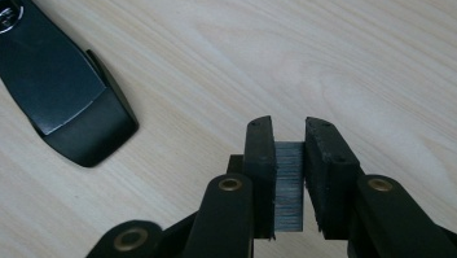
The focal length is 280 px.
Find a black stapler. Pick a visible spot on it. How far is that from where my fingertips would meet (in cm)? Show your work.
Where the fingertips would meet: pixel (285, 144), depth ~ 11.2 cm
Black stapler: pixel (62, 87), depth ~ 16.0 cm
Forward = object depth - fingertip depth = 16.0 - 11.2 = 4.8 cm
Right of the fingertips ~ -12.4 cm
Down from the fingertips ~ -2.9 cm
Total distance = sqrt(forward**2 + right**2 + down**2) = sqrt(4.8**2 + (-12.4)**2 + (-2.9)**2) = 13.6 cm
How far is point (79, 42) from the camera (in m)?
0.183
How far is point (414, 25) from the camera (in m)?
0.181
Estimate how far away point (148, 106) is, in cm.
17.0
